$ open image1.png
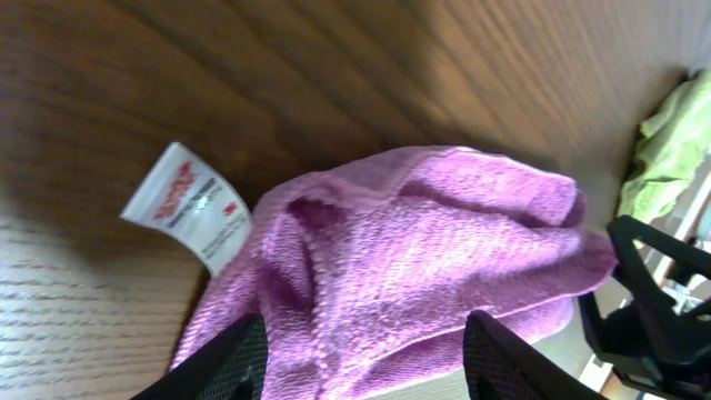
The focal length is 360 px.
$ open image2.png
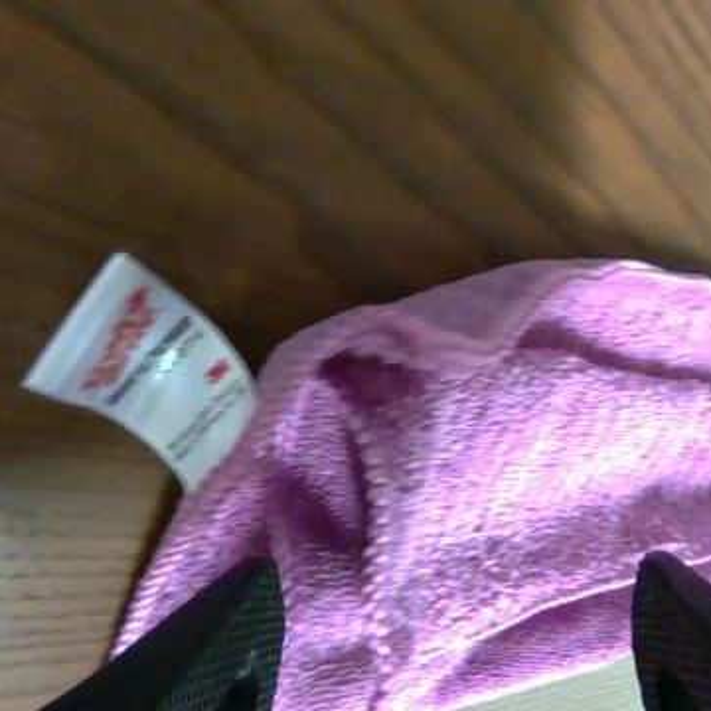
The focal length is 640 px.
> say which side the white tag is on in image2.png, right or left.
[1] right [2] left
[2]
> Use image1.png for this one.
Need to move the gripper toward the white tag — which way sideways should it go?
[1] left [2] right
[1]
